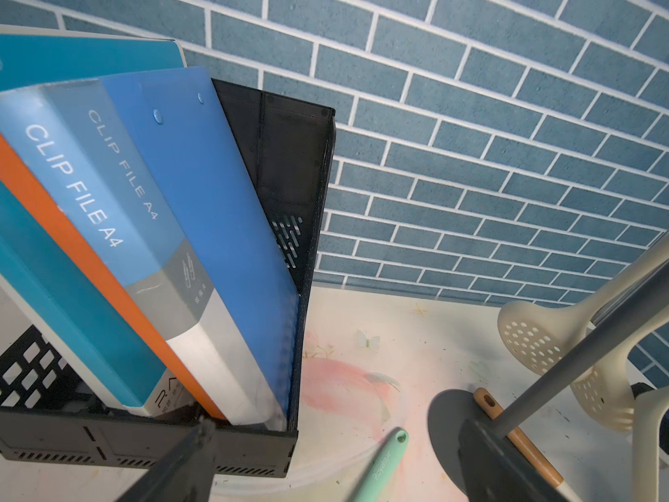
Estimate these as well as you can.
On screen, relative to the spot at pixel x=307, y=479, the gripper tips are higher.
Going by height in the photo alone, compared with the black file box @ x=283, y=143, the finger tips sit lower.
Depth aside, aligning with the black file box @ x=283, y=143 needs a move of 2.6 in to the left and 2.4 in up.
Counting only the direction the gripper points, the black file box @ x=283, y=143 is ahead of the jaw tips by 12.2 in.
